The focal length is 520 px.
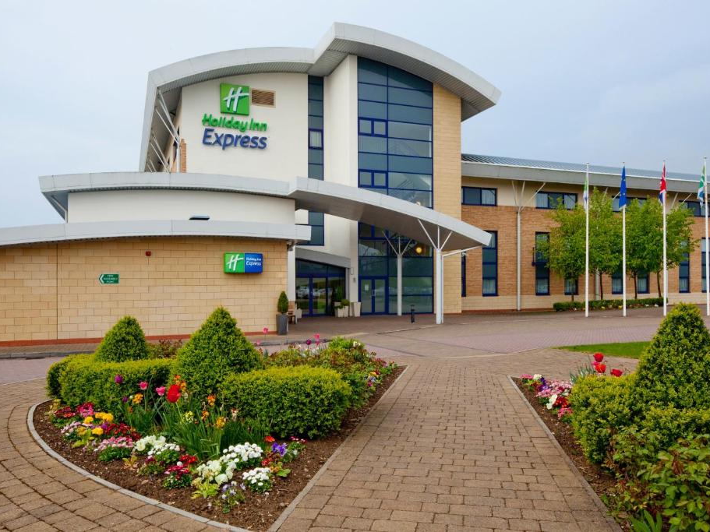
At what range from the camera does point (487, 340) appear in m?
18.0

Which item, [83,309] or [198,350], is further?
[83,309]

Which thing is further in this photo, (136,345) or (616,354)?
(616,354)

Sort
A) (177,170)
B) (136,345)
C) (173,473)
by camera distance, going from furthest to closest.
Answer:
1. (177,170)
2. (136,345)
3. (173,473)

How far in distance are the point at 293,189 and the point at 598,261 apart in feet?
70.5

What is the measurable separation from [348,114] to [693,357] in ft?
87.2

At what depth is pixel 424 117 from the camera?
31254mm

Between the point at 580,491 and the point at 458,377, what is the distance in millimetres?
6044

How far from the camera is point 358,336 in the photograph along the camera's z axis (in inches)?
776

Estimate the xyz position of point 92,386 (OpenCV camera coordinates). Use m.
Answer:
(-3.55, 1.63, 7.16)

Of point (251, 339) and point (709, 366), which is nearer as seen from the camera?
point (709, 366)

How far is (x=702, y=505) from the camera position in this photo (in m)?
3.41

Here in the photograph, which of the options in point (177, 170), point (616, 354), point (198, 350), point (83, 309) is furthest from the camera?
point (177, 170)

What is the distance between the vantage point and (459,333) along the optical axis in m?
20.6

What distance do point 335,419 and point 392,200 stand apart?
56.3ft

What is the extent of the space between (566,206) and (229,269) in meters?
27.9

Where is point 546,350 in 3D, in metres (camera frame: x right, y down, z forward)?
(5.54, 2.45, 14.94)

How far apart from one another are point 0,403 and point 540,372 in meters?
10.2

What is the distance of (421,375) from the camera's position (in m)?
11.2

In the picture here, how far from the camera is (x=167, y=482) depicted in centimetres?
494

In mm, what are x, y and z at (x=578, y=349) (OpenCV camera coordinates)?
(6463, 2407, 14911)

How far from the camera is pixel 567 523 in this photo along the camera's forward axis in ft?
13.8

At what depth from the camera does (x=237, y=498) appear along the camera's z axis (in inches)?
182
